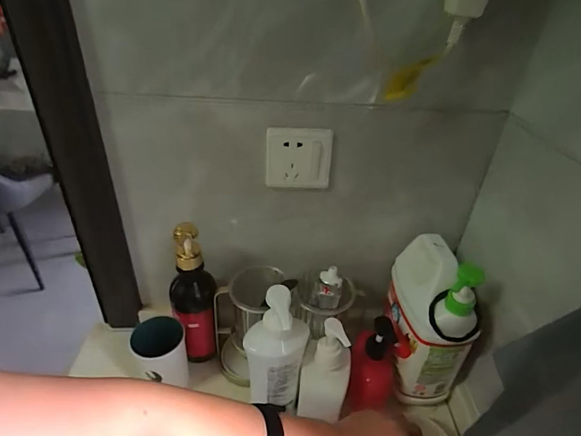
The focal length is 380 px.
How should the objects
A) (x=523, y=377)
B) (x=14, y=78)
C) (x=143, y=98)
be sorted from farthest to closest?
(x=14, y=78) → (x=143, y=98) → (x=523, y=377)

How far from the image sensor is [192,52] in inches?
18.14

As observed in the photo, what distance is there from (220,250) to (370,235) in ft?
0.775

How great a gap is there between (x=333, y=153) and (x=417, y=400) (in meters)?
0.372

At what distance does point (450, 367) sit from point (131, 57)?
0.544 m

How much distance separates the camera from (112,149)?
0.494 metres

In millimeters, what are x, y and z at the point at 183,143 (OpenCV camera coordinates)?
(-138, -97, 497)

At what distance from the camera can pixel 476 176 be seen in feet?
1.748

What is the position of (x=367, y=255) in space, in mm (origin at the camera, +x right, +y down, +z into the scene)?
(129, 62, 632)

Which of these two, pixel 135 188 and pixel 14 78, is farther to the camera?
pixel 14 78

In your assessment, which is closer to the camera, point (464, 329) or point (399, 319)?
point (464, 329)

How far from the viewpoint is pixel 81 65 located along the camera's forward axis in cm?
42.3

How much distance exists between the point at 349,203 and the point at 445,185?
5.45 inches

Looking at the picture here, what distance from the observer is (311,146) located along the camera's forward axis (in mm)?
485

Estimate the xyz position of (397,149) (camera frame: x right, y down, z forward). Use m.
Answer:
(0.143, -0.092, 0.505)

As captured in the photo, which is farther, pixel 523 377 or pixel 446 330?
pixel 446 330

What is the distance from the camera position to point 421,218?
58.3 centimetres

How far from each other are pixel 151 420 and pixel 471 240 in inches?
18.47

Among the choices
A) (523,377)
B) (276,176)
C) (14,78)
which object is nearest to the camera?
(523,377)

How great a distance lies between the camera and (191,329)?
0.560m

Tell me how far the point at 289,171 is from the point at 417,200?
0.201 metres

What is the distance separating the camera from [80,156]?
0.498 metres

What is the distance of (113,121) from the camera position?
1.537 feet
